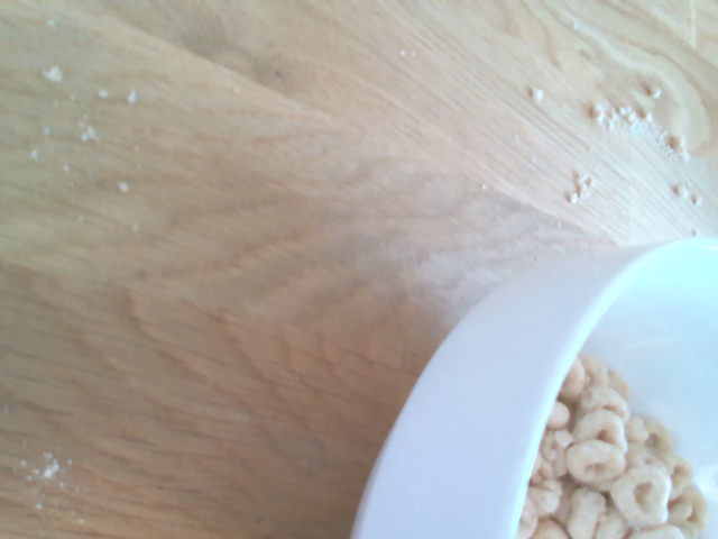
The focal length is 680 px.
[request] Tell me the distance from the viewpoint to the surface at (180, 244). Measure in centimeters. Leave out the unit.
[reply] 12.9
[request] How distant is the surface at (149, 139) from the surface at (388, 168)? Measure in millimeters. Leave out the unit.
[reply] 59
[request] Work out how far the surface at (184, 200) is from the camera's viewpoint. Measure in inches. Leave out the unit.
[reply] 5.2
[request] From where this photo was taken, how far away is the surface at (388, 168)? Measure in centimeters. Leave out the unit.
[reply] 16.5
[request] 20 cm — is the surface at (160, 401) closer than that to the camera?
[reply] yes
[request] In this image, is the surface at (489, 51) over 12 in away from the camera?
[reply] no
